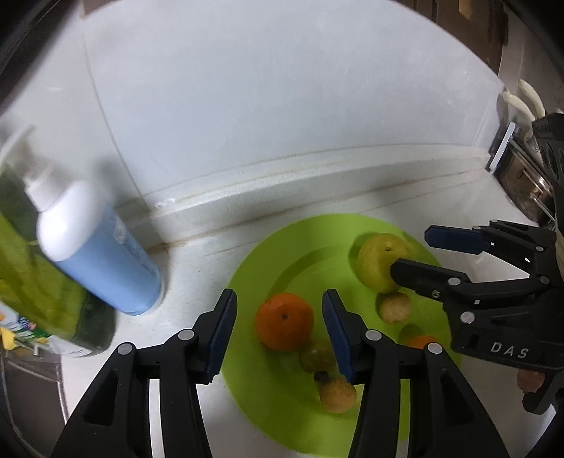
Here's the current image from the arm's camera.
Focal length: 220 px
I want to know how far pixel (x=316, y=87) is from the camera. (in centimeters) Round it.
15 centimeters

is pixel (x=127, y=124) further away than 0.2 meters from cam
Nope

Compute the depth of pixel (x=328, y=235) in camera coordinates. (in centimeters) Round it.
21 centimeters

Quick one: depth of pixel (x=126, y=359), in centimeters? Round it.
6 centimeters

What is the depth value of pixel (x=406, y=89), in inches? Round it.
7 inches

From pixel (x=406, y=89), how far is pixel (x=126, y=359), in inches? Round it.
12 inches

